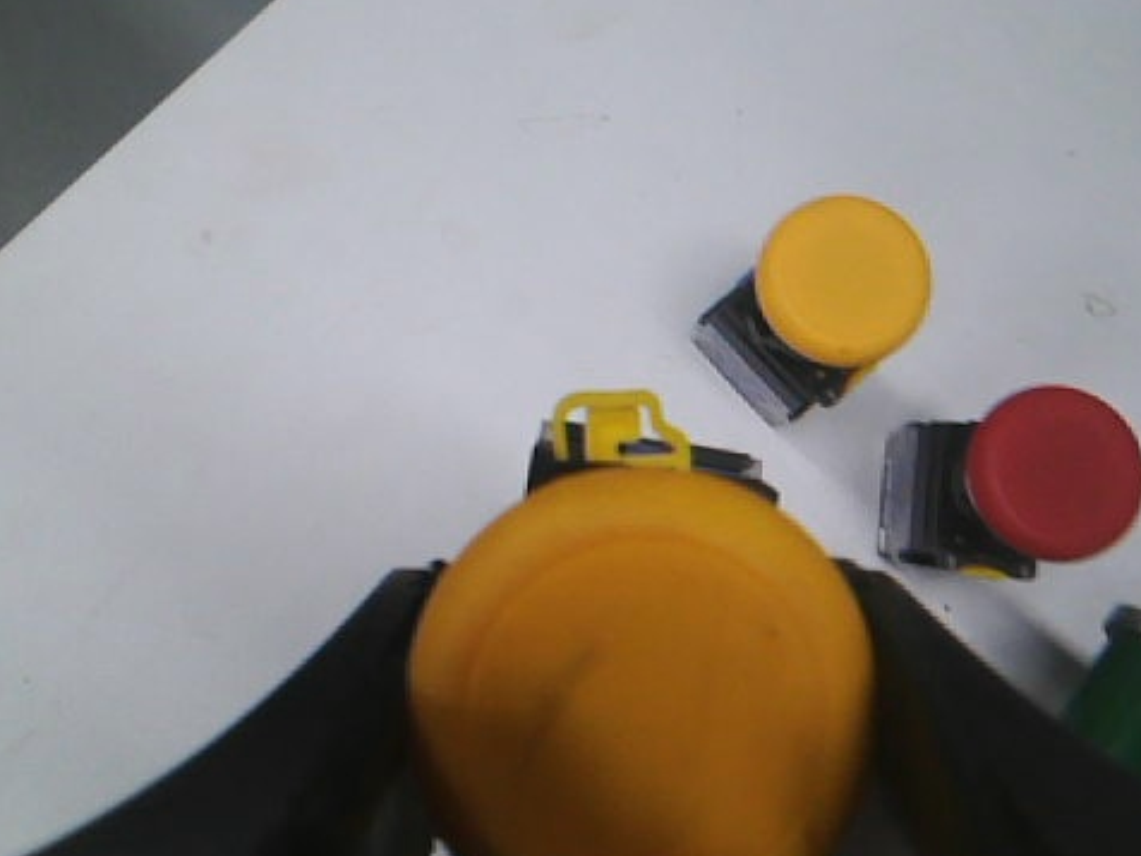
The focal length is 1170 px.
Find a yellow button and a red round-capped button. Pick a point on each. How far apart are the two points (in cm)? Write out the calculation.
Yellow button: pixel (641, 665), depth ≈ 10.2 cm
Red round-capped button: pixel (1055, 461), depth ≈ 24.6 cm
Difference in the image plane ≈ 8.8 cm
Depth difference = 24.6 - 10.2 = 14.4 cm
Total distance = √(difference in the image plane² + depth difference²) = √(8.8² + 14.4²) = 16.9 cm
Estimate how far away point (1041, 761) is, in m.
0.084
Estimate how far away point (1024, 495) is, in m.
0.244
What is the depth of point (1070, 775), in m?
0.082
